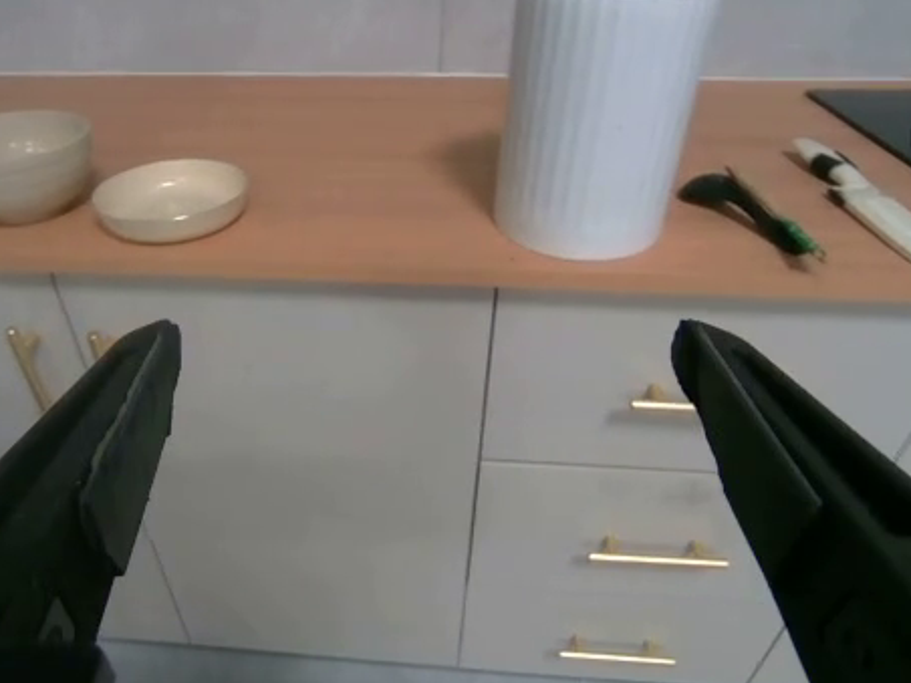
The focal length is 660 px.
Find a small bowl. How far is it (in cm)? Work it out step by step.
Location: (154, 190)
Endpoints: (93, 201), (246, 201)
Span in pixels = 246 - 93 = 153 px
Actual span ≈ 12.2 cm
Depth = focal length * actual span / span in pixels = 660 * 12.2 / 153 = 52.6 cm
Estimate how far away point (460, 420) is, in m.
0.560
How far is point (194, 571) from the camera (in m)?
0.752
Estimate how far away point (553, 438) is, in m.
0.564
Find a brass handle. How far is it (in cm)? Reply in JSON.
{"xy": [25, 341], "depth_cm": 55.0}
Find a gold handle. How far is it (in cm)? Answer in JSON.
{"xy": [696, 559], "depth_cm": 63.4}
